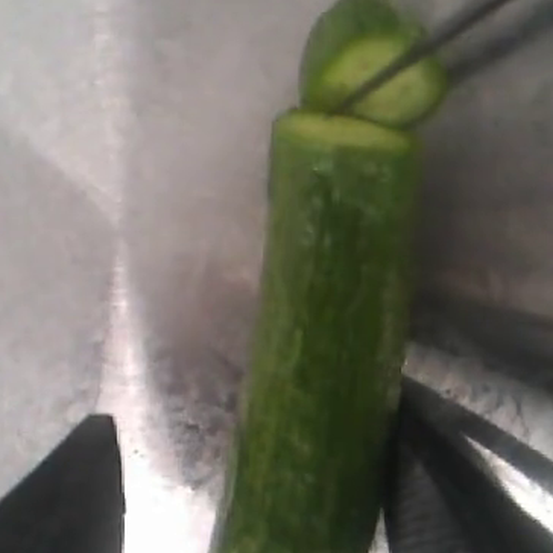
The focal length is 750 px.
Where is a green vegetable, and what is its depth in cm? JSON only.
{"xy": [298, 512], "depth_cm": 10.0}
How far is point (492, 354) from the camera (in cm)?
11.2
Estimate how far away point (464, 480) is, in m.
0.093
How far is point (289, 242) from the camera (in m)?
0.100
